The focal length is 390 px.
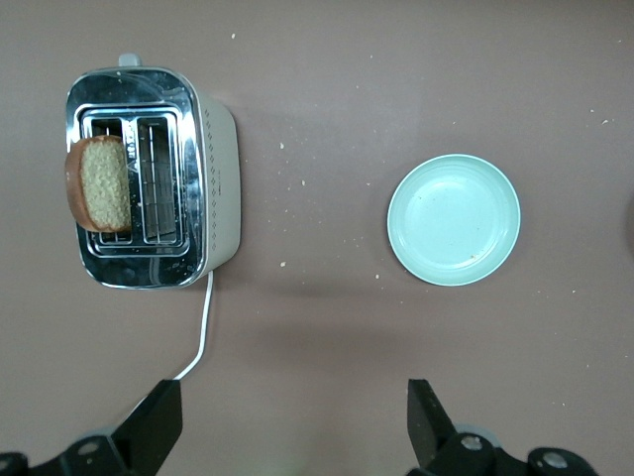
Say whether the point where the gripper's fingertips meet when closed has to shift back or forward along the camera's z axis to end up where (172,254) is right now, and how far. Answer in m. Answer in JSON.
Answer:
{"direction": "forward", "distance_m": 0.268}

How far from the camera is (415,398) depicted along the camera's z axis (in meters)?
0.139

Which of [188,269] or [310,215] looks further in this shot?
[310,215]

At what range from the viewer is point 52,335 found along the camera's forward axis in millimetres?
647

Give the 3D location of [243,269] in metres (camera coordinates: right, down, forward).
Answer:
(-0.124, 0.043, 0.618)

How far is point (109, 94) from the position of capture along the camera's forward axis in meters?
0.408

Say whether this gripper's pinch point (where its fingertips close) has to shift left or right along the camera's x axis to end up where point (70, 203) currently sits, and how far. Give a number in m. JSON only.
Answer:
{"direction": "left", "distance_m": 0.242}

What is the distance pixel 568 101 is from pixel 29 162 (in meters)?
0.837

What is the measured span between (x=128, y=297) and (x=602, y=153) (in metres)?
0.778

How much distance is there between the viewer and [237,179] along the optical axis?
56.5cm

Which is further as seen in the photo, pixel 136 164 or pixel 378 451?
pixel 378 451

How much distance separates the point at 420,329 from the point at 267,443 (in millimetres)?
328

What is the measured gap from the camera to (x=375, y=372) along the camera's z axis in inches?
24.92

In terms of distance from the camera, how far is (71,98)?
1.354ft

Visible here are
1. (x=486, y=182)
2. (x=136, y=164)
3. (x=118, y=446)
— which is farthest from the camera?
(x=486, y=182)

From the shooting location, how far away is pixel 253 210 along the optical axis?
60.4 centimetres

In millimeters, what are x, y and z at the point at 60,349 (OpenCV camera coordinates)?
(-443, 183, 650)

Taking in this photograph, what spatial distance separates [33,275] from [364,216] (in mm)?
555

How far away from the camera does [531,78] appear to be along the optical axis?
0.562 meters

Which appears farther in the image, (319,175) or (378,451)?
(378,451)

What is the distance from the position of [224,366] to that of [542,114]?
25.10 inches

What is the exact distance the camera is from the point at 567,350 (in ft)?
2.018

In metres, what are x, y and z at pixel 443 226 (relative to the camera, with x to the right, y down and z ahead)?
(0.189, -0.024, 0.590)

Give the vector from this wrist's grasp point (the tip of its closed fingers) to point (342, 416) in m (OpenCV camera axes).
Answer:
(0.048, 0.231, 0.482)

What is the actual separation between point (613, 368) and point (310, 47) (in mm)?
697

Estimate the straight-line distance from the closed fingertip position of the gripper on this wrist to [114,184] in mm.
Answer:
361

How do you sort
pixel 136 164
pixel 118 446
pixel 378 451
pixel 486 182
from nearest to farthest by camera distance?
1. pixel 118 446
2. pixel 136 164
3. pixel 486 182
4. pixel 378 451
